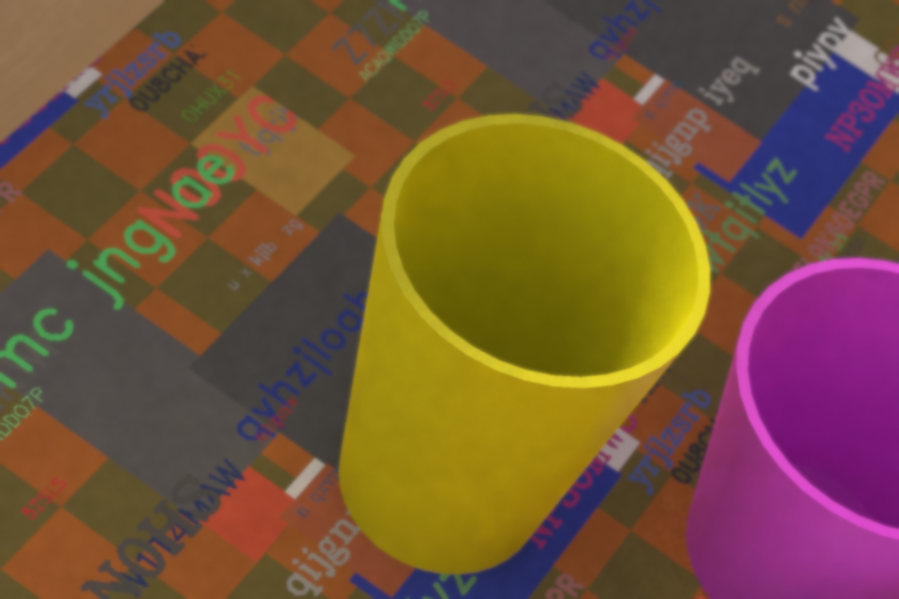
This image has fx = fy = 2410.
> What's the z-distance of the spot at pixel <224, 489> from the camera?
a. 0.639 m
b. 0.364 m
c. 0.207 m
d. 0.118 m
a
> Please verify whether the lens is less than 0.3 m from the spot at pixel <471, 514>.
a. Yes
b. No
b
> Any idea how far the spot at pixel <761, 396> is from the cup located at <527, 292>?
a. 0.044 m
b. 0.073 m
b
